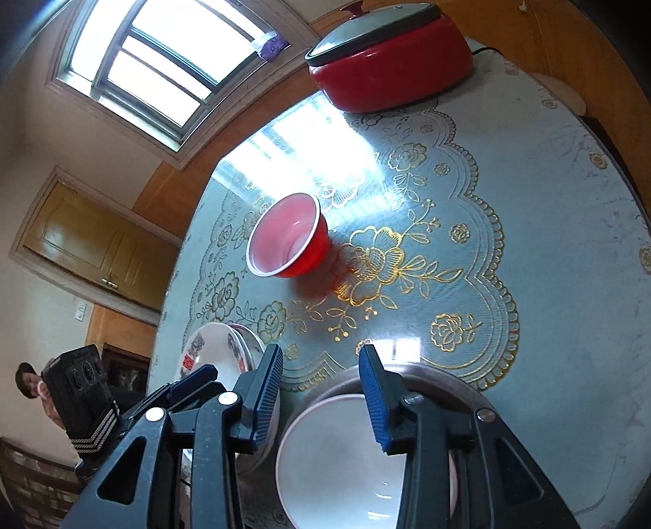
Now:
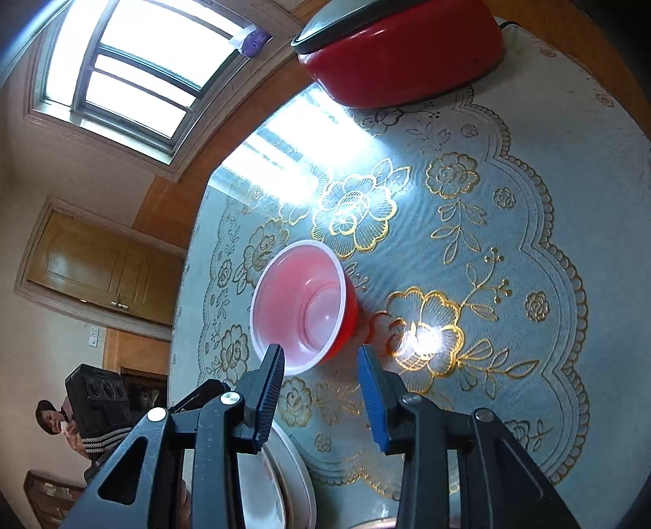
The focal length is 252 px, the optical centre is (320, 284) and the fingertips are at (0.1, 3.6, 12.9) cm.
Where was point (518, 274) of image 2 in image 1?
[446, 214]
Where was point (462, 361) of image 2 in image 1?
[402, 272]
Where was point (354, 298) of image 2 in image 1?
[326, 235]
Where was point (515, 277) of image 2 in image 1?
[443, 216]
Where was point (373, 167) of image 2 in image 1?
[353, 154]
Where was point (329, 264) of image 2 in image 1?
[313, 210]
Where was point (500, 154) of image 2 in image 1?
[445, 143]
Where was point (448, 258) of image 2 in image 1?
[396, 206]
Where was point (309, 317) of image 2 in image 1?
[292, 251]
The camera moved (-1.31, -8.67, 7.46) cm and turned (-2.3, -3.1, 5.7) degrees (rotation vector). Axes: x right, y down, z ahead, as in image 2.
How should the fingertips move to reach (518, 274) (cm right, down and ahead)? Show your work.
In image 1: (446, 214)
Lens distortion: too large to triangulate
Estimated depth ≈ 14.1 cm
Right of the camera ≈ 14.5 cm
Down from the camera ≈ -0.7 cm
Offset = (right, down, depth) - fingertips = (14.5, -0.7, 14.1) - (0.1, 3.6, 12.9) = (14.4, -4.3, 1.2) cm
Between the fingers? no
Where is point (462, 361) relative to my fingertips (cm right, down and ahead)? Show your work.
In image 1: (402, 272)
Lens distortion: too large to triangulate
Estimated depth ≈ 15.5 cm
Right of the camera ≈ 10.4 cm
Down from the camera ≈ 5.6 cm
Offset = (right, down, depth) - fingertips = (10.4, 5.6, 15.5) - (0.1, 3.6, 12.9) = (10.3, 2.0, 2.6) cm
Between the fingers? no
